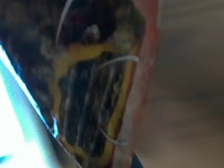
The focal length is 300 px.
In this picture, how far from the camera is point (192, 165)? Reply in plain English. Point (192, 165) sits about 24.0 centimetres away.
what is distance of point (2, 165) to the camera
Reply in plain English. About 18.2 centimetres from the camera.
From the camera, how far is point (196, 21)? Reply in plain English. The camera is 26.7 centimetres from point (196, 21).
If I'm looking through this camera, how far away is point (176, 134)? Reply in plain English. I'd say 24.6 centimetres.
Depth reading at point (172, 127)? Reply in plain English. Around 24.8 centimetres.
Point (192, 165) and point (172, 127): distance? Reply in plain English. Roughly 3.3 centimetres.
